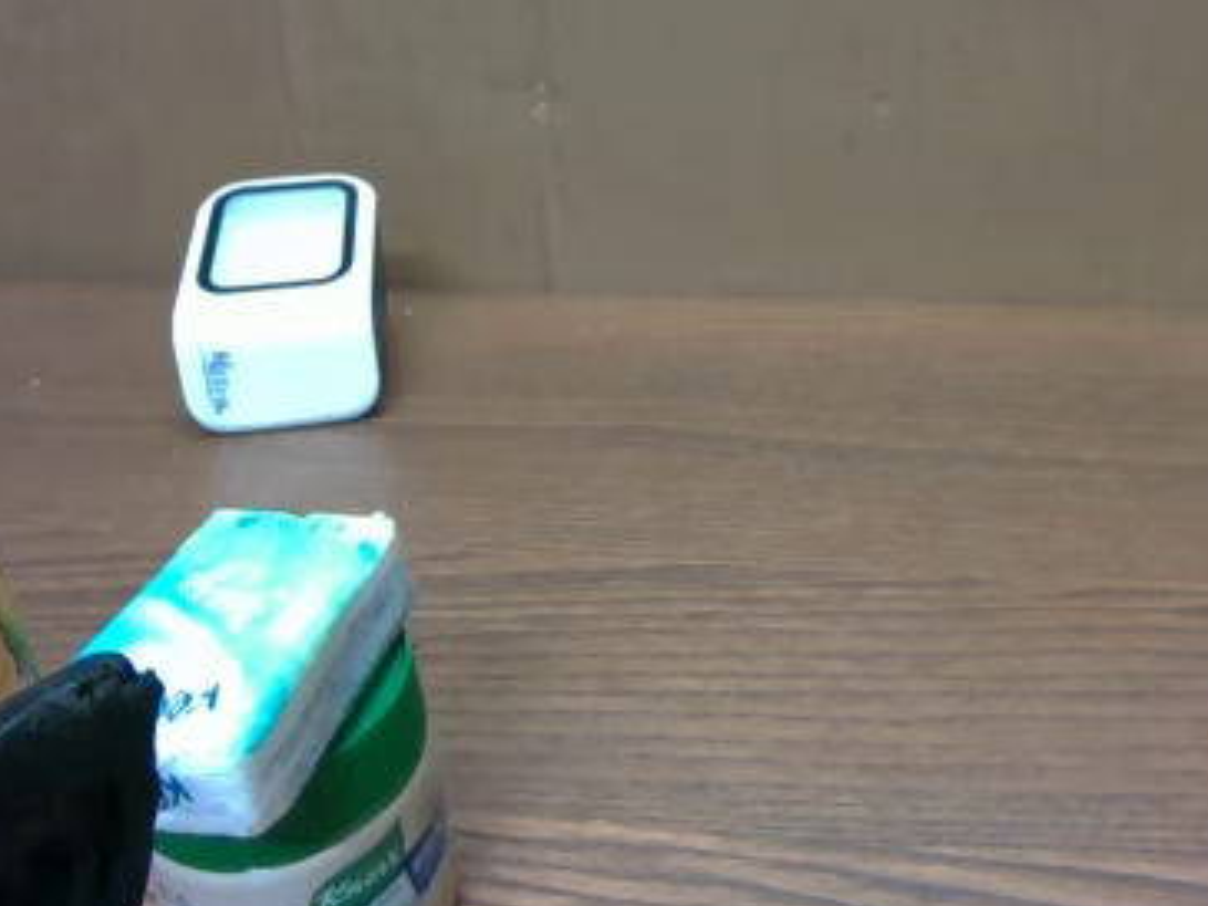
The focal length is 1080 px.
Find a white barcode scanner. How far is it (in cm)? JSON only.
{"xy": [277, 323], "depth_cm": 49.1}
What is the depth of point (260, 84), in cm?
62.5
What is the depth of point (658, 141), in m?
0.606
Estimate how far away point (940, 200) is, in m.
0.599
